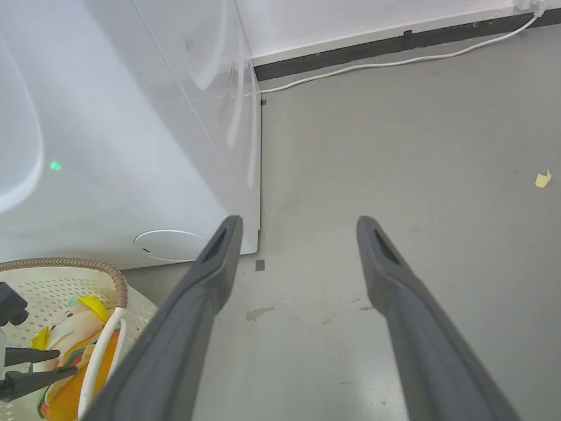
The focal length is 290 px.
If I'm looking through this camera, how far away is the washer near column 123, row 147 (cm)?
Approx. 26.9 cm
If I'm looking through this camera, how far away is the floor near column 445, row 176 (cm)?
Approx. 51.4 cm
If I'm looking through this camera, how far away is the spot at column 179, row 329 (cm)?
Approx. 6.6 cm
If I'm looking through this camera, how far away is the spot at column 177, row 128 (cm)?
Approx. 26.6 cm
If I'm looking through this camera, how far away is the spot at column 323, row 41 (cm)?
Approx. 69.8 cm
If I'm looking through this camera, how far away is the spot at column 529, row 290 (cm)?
Approx. 38.6 cm
